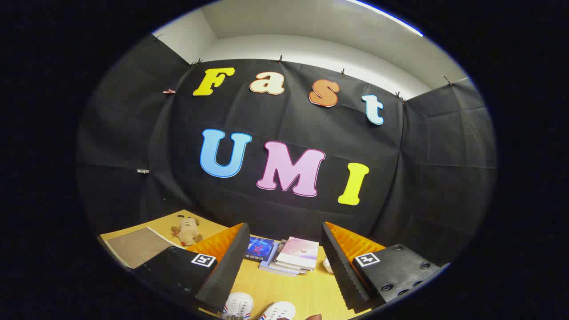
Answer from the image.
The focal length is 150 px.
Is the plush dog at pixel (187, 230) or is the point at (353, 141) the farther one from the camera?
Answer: the point at (353, 141)
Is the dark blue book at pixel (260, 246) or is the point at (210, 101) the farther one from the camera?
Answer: the point at (210, 101)
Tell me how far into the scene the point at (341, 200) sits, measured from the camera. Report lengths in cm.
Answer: 84.4 cm
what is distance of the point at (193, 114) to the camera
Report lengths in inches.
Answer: 33.6 in
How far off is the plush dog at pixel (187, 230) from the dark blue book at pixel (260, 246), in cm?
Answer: 36.6 cm
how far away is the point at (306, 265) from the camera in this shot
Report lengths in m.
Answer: 0.420 m
